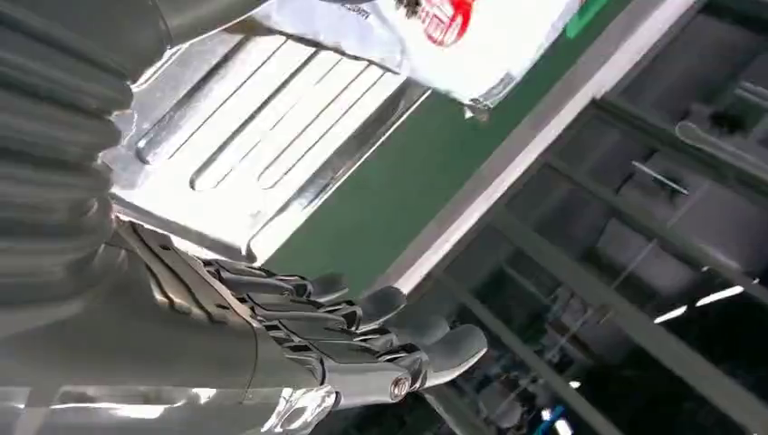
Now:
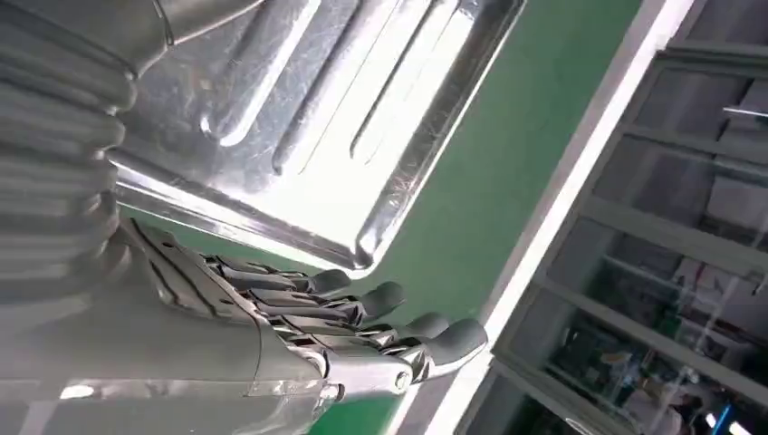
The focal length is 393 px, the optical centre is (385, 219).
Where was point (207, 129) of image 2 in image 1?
[142, 152]
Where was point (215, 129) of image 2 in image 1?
[148, 152]
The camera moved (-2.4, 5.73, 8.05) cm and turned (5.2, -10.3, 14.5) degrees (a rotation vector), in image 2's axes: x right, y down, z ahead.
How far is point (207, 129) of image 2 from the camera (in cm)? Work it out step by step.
Same point in image 1: (142, 152)
Lens distortion: small
Corrected for the turn = (142, 152) rotated by (-5.2, 10.3, -14.5) degrees = (227, 241)
Parallax in y = 241 - 129 = 112 px
Pixels from centre = 241 - 219 = 22 px
Depth = (focal length · move down - pixels from centre · move ahead) / parallax = (393 · 5.73 - 22 · 8.05) / 112 = (2251.89 - 177.1) / 112 = 2074.79 / 112 = 18.5 cm
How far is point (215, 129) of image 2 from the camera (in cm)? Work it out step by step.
Same point in image 1: (148, 152)
Lens distortion: small
Corrected for the turn = (148, 152) rotated by (-5.2, 10.3, -14.5) degrees = (232, 239)
Parallax in y = 239 - 129 = 110 px
Pixels from centre = 239 - 219 = 20 px
Depth = (focal length · move down - pixels from centre · move ahead) / parallax = (393 · 5.73 - 20 · 8.05) / 110 = (2251.89 - 161) / 110 = 2090.89 / 110 = 19.0 cm
